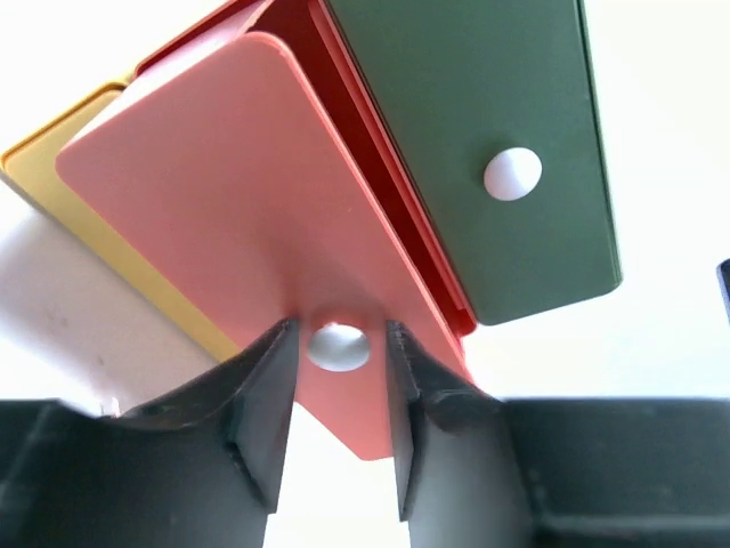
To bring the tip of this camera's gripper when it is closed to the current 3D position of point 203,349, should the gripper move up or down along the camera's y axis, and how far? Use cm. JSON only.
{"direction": "down", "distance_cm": 2.4}

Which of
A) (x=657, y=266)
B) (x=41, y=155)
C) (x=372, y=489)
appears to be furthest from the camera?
(x=657, y=266)

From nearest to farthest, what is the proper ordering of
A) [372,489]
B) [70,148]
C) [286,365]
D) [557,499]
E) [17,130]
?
[557,499], [70,148], [286,365], [17,130], [372,489]

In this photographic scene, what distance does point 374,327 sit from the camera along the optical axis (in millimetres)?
155

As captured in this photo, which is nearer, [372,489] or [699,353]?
[372,489]

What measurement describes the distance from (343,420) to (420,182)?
10.5 centimetres

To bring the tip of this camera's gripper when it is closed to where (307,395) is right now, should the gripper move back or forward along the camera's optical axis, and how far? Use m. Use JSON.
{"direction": "forward", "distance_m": 0.032}

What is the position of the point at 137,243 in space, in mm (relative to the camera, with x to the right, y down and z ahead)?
(-64, -10, 130)

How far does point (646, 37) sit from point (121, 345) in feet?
1.736

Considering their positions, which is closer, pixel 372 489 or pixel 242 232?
pixel 242 232

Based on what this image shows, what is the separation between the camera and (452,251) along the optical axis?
20.0cm

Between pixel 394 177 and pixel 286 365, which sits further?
pixel 394 177

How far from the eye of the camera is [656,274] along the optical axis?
471mm

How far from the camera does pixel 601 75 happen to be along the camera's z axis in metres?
0.451

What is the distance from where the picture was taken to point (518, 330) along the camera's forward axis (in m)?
0.516

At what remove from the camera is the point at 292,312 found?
15.0cm

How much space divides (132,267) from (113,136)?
4.37 inches

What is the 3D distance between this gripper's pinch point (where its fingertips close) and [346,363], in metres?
0.014

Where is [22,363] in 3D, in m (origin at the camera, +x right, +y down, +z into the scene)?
(-0.124, 0.032, 0.164)

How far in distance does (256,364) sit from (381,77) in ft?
0.338

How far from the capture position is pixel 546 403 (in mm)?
40

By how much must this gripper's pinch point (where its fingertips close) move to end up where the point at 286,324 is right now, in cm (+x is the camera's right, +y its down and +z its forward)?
(-1.6, -0.2, -0.9)

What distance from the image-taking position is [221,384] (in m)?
0.090

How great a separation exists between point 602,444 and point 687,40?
0.554 meters

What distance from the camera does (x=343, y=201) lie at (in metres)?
0.121

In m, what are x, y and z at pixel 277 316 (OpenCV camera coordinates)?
(-0.027, 0.013, 0.151)

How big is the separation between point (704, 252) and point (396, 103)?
1.504ft
